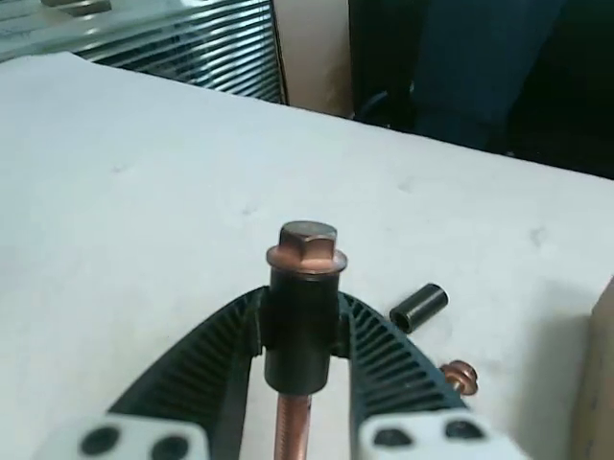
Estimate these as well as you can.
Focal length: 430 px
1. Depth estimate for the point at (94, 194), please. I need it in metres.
0.390 meters
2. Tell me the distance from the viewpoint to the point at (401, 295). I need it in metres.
0.292 meters
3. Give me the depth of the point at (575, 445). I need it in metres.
0.209 meters
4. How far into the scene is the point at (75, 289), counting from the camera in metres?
0.283 meters
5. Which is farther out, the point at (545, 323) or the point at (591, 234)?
The point at (591, 234)
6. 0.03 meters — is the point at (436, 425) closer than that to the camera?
No
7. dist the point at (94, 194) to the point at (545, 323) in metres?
0.374 meters
